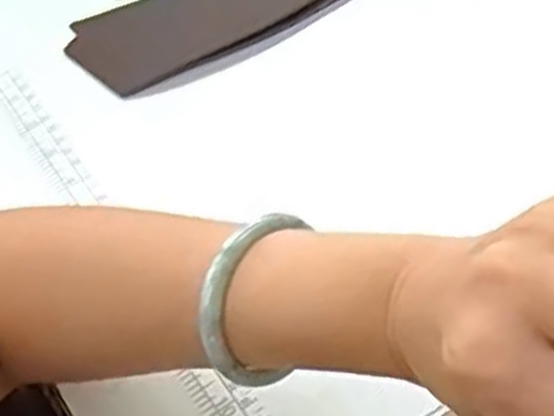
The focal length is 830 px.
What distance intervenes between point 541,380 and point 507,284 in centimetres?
2.2

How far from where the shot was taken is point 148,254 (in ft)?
1.046

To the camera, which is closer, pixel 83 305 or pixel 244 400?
pixel 83 305

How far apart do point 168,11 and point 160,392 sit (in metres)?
0.238

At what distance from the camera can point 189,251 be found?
0.318 m

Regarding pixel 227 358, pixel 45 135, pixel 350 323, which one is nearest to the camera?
pixel 350 323

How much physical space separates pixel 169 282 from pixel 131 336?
2.7cm

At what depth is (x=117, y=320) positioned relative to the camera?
32.1 centimetres

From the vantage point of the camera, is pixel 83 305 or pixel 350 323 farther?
pixel 83 305

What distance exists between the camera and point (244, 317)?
11.14 inches

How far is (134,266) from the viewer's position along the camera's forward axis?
1.044 feet

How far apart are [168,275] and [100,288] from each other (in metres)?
0.026

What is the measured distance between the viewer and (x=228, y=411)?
372 millimetres

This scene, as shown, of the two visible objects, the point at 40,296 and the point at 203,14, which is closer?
the point at 40,296

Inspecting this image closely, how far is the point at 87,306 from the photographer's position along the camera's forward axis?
0.320m

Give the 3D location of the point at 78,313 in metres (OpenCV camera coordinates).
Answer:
(-0.075, 0.040, 0.322)

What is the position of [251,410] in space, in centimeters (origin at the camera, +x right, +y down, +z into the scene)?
(-1.1, 8.9, 37.2)

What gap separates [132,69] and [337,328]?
27.4cm

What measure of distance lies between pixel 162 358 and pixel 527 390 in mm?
181

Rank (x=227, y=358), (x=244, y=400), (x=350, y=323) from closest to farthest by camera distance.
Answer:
(x=350, y=323)
(x=227, y=358)
(x=244, y=400)

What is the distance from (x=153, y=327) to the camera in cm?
32.1

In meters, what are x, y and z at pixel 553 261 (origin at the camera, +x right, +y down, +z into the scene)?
(0.062, 0.012, 0.185)

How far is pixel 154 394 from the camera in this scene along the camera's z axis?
381mm
